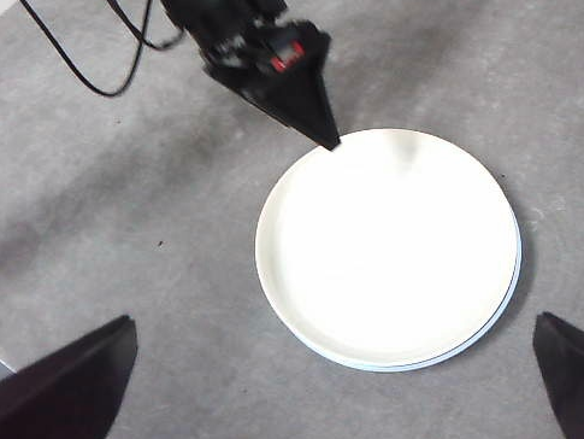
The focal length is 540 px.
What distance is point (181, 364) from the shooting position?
0.442m

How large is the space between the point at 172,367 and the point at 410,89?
13.21 inches

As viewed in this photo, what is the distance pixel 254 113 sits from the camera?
56.4cm

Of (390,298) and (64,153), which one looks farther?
(64,153)

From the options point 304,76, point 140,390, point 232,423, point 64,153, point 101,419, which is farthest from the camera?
point 64,153

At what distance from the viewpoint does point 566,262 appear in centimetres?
40.2

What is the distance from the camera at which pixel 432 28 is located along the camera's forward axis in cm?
56.6

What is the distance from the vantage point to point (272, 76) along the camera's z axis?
0.346 m

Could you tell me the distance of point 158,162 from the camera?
563 millimetres

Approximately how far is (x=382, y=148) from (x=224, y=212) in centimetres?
15.7

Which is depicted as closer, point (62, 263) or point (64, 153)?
point (62, 263)

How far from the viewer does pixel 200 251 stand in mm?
494

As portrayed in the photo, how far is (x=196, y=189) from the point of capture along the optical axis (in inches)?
20.89

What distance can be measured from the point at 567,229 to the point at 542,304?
0.221 ft

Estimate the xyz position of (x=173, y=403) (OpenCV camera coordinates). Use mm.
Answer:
(-89, 139, 427)

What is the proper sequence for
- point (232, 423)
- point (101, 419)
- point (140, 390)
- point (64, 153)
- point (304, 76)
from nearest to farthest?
point (101, 419)
point (304, 76)
point (232, 423)
point (140, 390)
point (64, 153)

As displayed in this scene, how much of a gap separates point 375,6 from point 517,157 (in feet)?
0.856

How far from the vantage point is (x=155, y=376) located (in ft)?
1.453

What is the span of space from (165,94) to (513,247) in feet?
1.343

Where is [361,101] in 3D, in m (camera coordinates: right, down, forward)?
(0.070, -0.118, 0.537)

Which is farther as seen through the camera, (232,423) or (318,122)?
(232,423)

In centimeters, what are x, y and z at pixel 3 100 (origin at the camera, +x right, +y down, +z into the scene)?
(-34.8, -14.4, 68.4)

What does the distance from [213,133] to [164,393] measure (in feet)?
0.850
